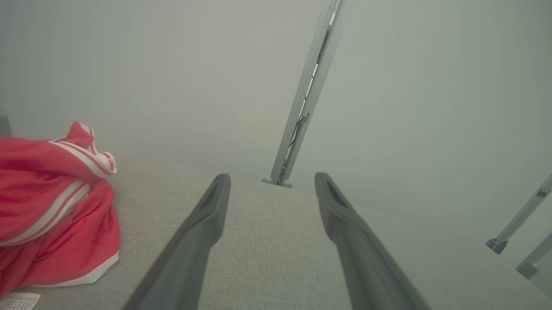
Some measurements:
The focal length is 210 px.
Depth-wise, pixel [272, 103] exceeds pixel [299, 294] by 42.6 centimeters.
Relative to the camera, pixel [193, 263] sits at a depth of 6.6 centimeters.
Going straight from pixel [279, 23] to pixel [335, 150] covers 43.3 centimeters.
